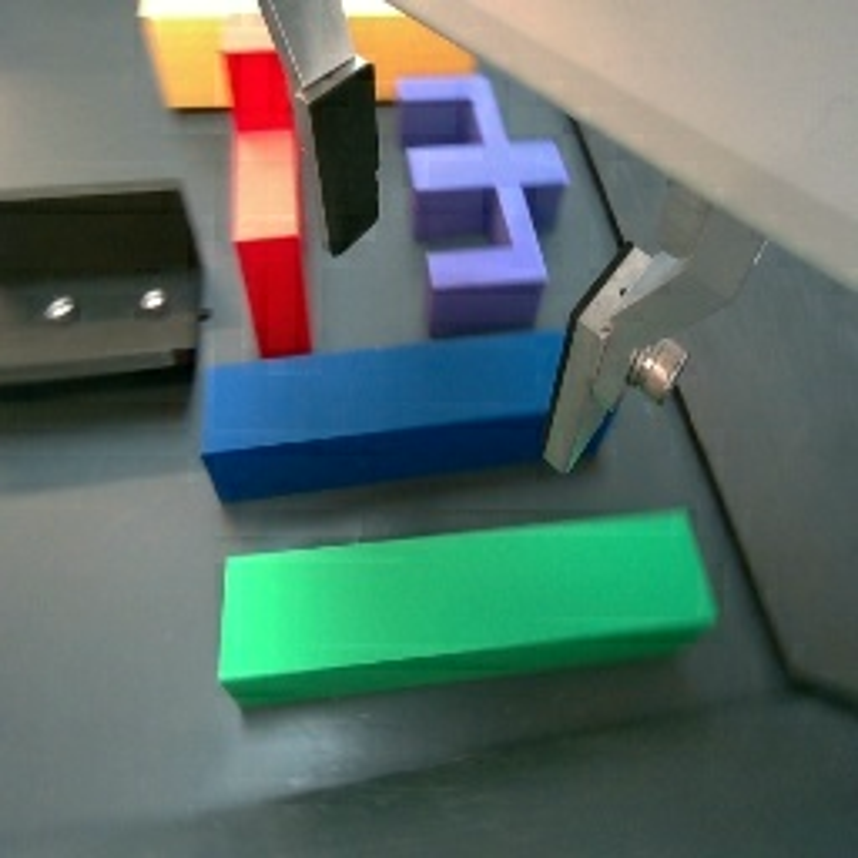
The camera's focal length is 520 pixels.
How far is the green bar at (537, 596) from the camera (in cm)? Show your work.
Physical size ≈ 19.9 cm
Edges: (224, 634), (707, 577)
Apparent size = √((707 - 224)² + (634 - 577)²) = 486 px
Depth = focal length · physical size / apparent size = 520 · 19.9 / 486 = 21.3 cm
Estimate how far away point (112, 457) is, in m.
0.268
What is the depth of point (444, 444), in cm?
25.7
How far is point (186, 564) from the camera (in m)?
0.247
